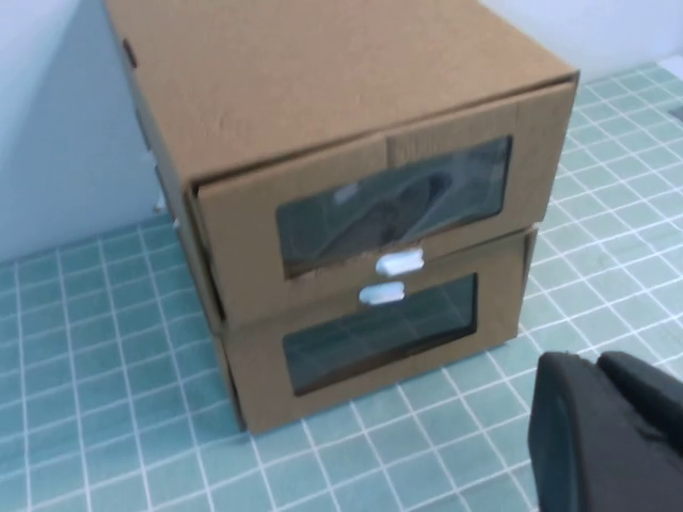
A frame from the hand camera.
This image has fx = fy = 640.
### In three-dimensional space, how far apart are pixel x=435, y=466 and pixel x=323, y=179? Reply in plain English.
The distance is about 27.5 cm.

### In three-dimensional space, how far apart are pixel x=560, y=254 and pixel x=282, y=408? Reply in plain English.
The distance is about 35.3 cm.

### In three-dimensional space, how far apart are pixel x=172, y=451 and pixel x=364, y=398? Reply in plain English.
The distance is about 17.5 cm.

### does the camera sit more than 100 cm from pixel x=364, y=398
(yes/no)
No

